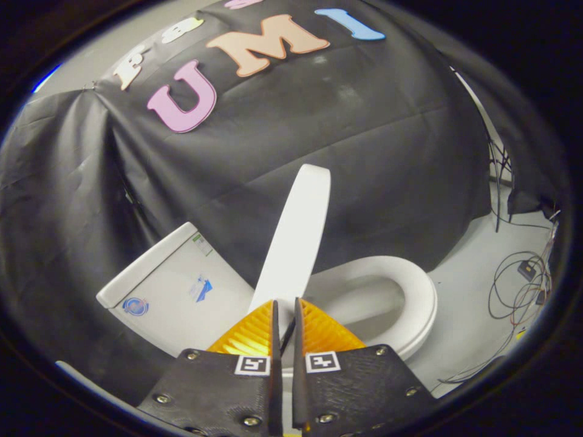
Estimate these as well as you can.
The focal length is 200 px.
<question>In this picture, how far from the camera is point x=372, y=269?
A: 176 millimeters
B: 266 millimeters
C: 603 millimeters
D: 400 millimeters</question>
<answer>D</answer>
<question>Which is at a greater distance from the camera, the tank at x=174, y=284 or the exposed seat at x=411, y=297?
A: the tank
B: the exposed seat</question>
<answer>A</answer>
<question>Between point x=253, y=235 and point x=117, y=278, which is at greater depth?
A: point x=117, y=278
B: point x=253, y=235</question>
<answer>B</answer>
<question>I'd like to know which is nearer the camera: point x=281, y=173 or point x=207, y=223.
A: point x=207, y=223
B: point x=281, y=173</question>
<answer>B</answer>
<question>Depth reading at point x=248, y=255?
A: 852 millimeters
B: 1342 millimeters</question>
<answer>A</answer>
